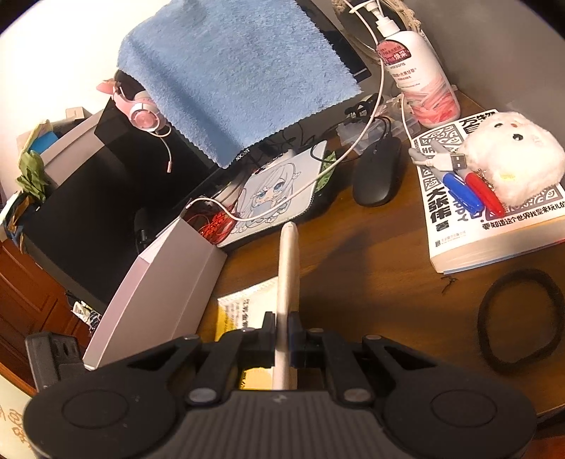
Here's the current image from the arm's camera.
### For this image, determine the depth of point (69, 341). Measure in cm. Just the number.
18.5

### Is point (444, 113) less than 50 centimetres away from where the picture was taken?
Yes.

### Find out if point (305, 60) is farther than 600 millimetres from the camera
No.

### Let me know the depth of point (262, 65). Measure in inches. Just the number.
14.1

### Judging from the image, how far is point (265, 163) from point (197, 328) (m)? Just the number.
0.401

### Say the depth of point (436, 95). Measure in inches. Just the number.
9.5

